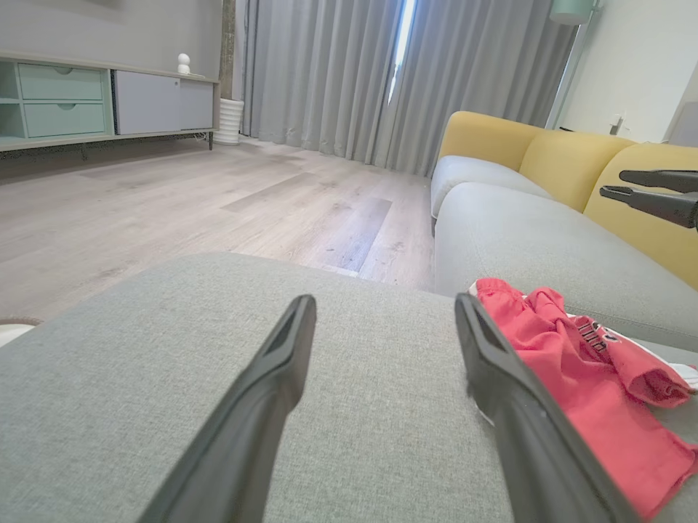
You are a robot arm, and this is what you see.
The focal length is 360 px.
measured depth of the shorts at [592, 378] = 27.3 cm
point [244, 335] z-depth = 30.5 cm
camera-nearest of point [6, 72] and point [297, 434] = Point [297, 434]
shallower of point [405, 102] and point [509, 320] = Point [509, 320]
